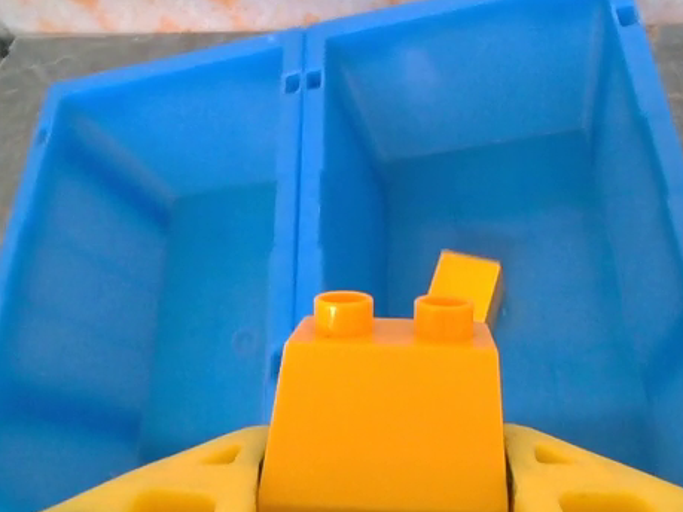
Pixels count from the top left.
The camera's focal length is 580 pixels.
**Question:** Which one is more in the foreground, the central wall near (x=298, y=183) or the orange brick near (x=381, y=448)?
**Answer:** The orange brick.

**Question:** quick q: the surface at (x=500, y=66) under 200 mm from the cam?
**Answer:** No.

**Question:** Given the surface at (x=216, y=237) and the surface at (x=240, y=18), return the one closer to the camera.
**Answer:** The surface at (x=216, y=237).

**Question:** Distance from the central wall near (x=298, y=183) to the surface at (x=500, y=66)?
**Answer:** 131 mm.

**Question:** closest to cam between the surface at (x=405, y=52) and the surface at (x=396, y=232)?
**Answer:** The surface at (x=405, y=52).

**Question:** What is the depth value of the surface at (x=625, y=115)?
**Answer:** 242 mm.

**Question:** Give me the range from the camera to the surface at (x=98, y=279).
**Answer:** 337 mm.

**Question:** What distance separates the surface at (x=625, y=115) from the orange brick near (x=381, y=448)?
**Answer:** 221 mm.

